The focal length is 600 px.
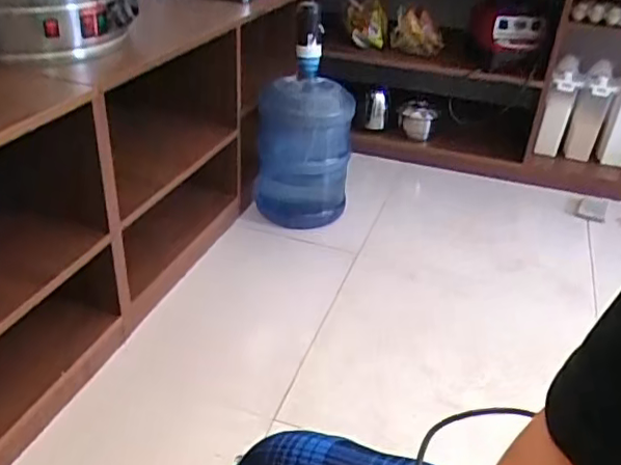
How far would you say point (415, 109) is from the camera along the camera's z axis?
2.11m

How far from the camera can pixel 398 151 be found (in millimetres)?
2104

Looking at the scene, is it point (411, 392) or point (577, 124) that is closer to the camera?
point (411, 392)

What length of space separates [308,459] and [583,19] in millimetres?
1676

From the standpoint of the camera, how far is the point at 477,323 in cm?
142.6

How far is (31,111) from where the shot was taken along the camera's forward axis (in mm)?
1197

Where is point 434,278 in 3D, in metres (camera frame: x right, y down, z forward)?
(0.295, 0.110, 1.430)

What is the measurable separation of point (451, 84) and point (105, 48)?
46.20 inches

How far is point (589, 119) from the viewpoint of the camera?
1.96 metres

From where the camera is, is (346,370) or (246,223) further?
(246,223)

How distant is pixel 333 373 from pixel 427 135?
1.16 meters

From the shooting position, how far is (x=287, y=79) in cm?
161.7

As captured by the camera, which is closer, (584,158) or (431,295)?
(431,295)

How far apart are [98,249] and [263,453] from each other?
0.73 meters

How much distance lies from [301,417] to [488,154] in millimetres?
1212

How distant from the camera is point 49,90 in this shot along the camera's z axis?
114.3 centimetres

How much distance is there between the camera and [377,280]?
1.35m

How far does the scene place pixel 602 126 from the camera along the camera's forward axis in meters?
1.96

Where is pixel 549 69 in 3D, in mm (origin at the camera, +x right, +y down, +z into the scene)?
(735, -502, 1848)

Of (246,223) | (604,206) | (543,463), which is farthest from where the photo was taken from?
(604,206)

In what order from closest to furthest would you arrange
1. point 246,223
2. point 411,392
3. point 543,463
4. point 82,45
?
point 543,463 < point 82,45 < point 411,392 < point 246,223

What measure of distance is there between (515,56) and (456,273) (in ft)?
2.67

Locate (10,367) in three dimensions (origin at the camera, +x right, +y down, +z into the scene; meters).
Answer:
(-0.575, 0.260, 1.155)
